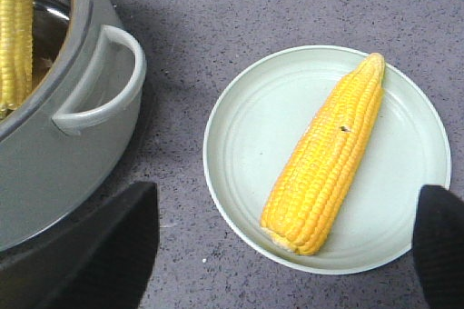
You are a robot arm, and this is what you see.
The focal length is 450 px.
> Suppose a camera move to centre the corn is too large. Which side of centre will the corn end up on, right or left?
left
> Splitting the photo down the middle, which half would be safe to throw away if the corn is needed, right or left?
left
